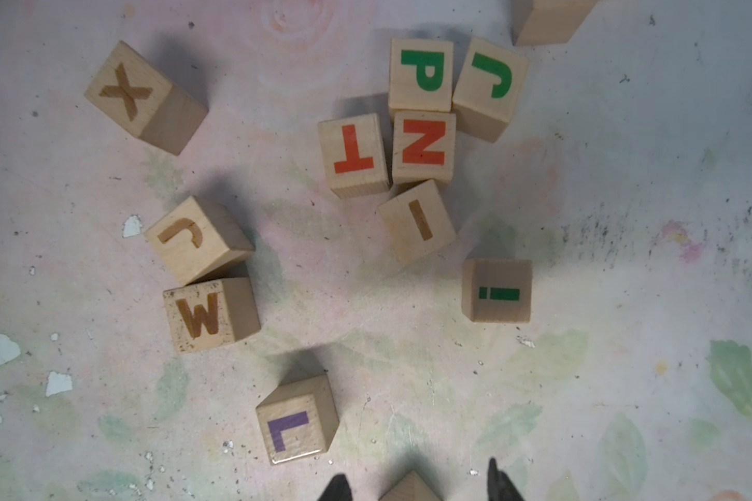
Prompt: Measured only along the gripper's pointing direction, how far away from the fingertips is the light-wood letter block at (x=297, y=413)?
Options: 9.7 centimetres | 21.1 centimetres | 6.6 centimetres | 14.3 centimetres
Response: 6.6 centimetres

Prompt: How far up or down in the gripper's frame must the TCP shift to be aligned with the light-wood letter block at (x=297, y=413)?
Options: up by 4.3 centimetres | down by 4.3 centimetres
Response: down by 4.3 centimetres

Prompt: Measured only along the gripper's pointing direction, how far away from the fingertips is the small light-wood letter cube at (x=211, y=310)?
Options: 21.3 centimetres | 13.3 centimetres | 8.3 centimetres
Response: 8.3 centimetres

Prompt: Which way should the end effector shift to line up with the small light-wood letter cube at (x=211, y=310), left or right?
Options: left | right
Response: left

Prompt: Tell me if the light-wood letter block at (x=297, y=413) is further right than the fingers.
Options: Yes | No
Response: No

